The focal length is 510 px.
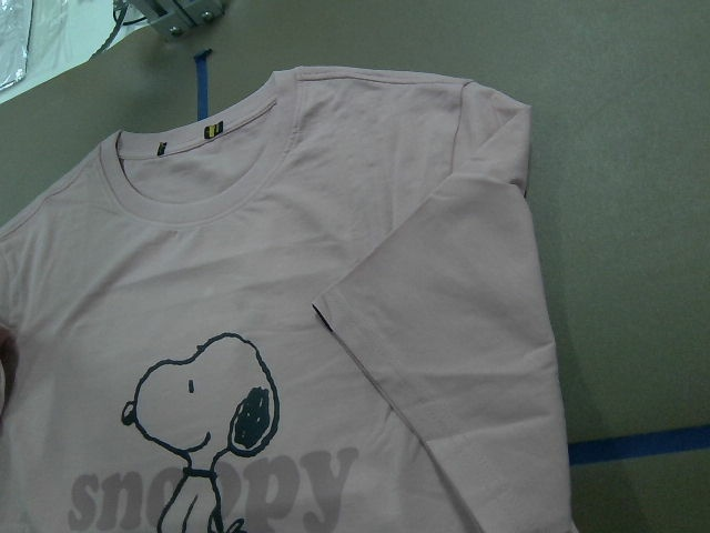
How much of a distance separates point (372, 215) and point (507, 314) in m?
0.105

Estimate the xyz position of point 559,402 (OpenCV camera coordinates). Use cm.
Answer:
(10.0, 6.8, 25.2)

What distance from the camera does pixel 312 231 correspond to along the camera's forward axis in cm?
34.0

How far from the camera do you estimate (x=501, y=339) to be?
0.895ft

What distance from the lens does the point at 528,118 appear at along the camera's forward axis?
1.000 feet

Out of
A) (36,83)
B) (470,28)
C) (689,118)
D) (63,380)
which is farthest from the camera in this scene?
(36,83)

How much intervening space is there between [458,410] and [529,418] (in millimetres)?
36

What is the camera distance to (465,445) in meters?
0.263

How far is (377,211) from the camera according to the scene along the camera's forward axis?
0.326 meters

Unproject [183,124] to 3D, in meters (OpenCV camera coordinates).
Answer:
(-0.140, -0.114, 0.417)

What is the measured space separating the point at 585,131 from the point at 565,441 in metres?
0.170

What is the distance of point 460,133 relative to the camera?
32.1 cm

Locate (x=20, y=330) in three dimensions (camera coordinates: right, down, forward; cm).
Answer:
(-27.2, 5.3, 41.4)

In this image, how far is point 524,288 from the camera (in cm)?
27.7

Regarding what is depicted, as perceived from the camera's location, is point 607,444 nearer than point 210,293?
Yes

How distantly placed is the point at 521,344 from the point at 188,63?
355 mm

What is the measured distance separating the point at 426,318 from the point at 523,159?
0.353 feet

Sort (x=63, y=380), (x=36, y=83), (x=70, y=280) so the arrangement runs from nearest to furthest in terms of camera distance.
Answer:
(x=63, y=380)
(x=70, y=280)
(x=36, y=83)

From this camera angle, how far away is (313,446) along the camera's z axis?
294 mm

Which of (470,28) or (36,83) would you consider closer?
(470,28)

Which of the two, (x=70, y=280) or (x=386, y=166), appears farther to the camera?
(x=70, y=280)

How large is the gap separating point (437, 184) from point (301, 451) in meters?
0.178

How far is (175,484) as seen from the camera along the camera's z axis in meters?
0.319
